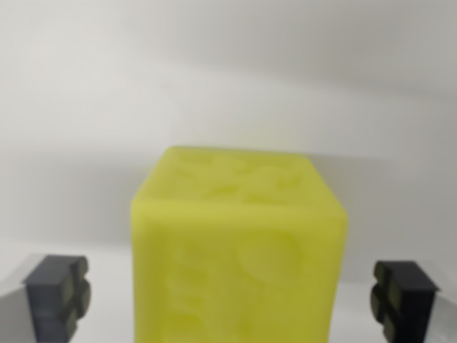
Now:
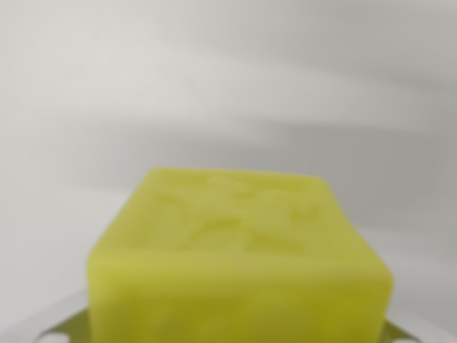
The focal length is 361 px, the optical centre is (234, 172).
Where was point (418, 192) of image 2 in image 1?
out of view
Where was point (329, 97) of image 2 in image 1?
[368, 110]
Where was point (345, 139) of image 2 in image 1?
[390, 169]
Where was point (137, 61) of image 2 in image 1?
[92, 60]
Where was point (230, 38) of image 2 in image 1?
[225, 26]
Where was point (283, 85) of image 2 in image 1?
[302, 93]
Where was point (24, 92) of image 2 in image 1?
out of view
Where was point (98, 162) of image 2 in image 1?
[42, 202]
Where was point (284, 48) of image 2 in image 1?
[304, 41]
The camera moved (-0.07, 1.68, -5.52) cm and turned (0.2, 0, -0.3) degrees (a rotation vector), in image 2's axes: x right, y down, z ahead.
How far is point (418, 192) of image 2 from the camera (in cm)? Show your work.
Match in image 1: out of view, so can't triangulate
Depth by eye: about 19.7 cm
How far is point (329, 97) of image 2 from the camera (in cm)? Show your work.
Match in image 1: (368, 110)
Lens distortion: small
With the camera's turn undone = (368, 110) rotated by (-0.2, 0, 0.3) degrees = (368, 112)
Shift in x = 368 - 329 = 39 px
Pixels from centre = 368 - 234 = 134 px
Depth = (focal length * move right - pixels from centre * move ahead) / shift = (361 * (-0.07) - 134 * (-5.52)) / 39 = (-25.27 - (-739.68)) / 39 = 714.41 / 39 = 18.3 cm
